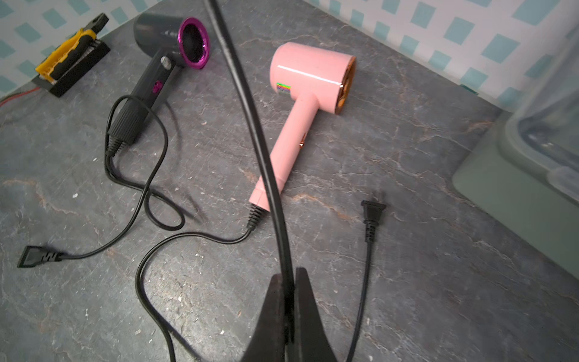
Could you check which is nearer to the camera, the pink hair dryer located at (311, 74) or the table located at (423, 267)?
table
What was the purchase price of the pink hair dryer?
The purchase price cannot be determined from the photograph.
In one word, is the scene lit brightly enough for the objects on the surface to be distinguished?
Yes
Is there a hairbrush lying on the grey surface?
No, there is not.
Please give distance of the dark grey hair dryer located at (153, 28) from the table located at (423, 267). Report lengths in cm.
52.2
